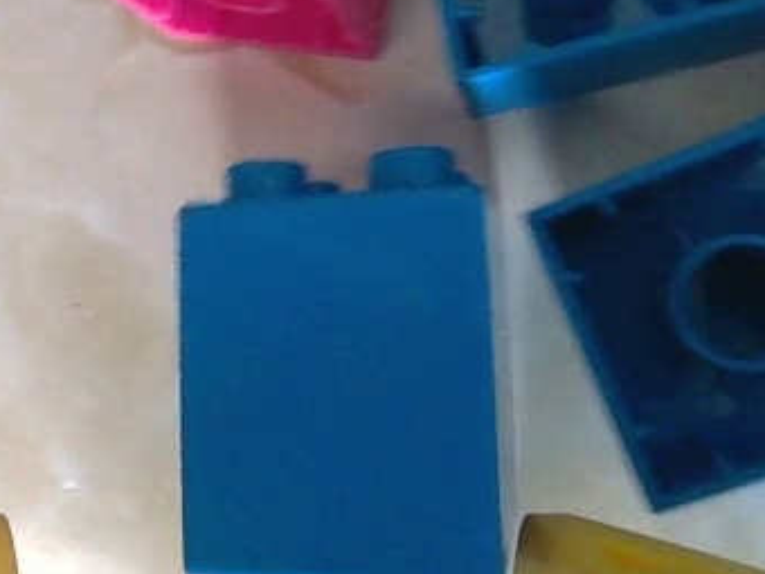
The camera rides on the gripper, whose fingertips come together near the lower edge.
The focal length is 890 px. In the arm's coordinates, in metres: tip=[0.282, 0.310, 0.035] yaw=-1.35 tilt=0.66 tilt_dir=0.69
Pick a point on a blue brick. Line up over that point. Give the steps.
Blue brick: pixel (334, 386)
Where the gripper would land: (267, 560)
Gap right in the picture ≈ 0.009 m
Gap up in the picture ≈ 0.019 m
Picture right, in the arm's axes = (cos(yaw), sin(yaw)) = (cos(-1.35), sin(-1.35)) = (0.219, -0.976)
Picture up, in the arm's axes = (-sin(yaw), cos(yaw)) = (0.976, 0.219)
Move = gap right * picture right + gap up * picture up = 0.009 * (0.219, -0.976) + 0.019 * (0.976, 0.219) = (0.021, -0.005) m
Target = tip + move = (0.282, 0.310) + (0.021, -0.005) = (0.303, 0.305) m
Length of the move = sqrt(0.021^2 + (-0.005)^2) = 0.022 m
Lined up before moving (within 0.02 m)? 0.022 >= 0.02, so no
